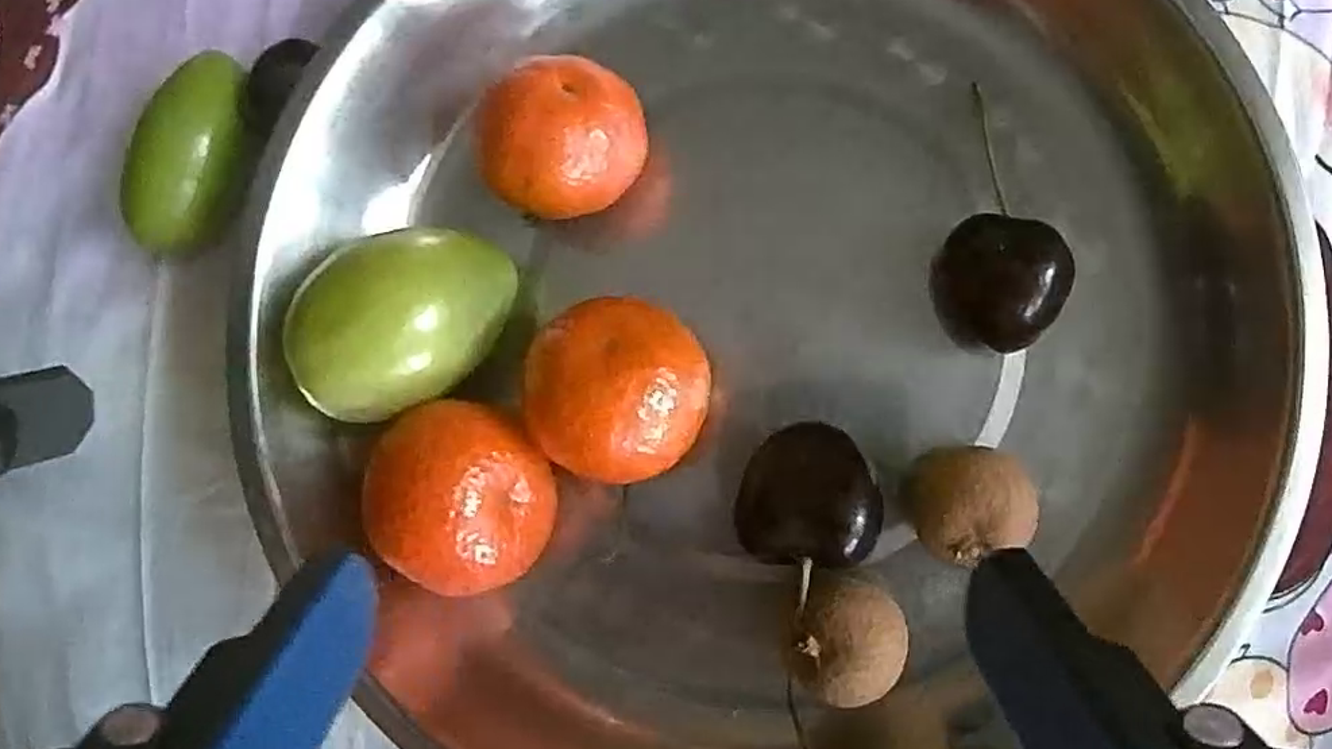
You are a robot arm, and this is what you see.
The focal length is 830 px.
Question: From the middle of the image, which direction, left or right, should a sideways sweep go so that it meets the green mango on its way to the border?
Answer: left

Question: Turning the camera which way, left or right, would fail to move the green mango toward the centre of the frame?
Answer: right

